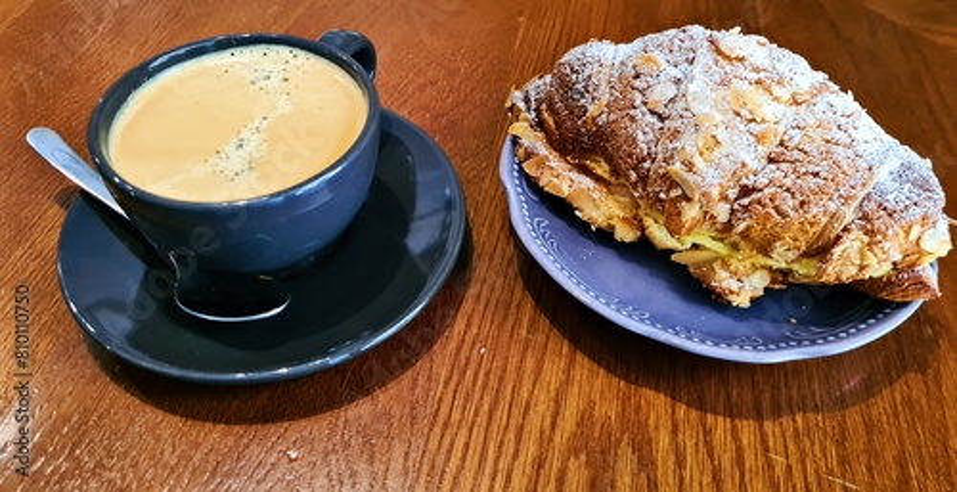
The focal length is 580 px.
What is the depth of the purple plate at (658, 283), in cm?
20.4
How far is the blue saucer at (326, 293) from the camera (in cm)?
19.9
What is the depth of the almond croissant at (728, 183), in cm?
20.0
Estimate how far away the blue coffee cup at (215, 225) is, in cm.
18.4
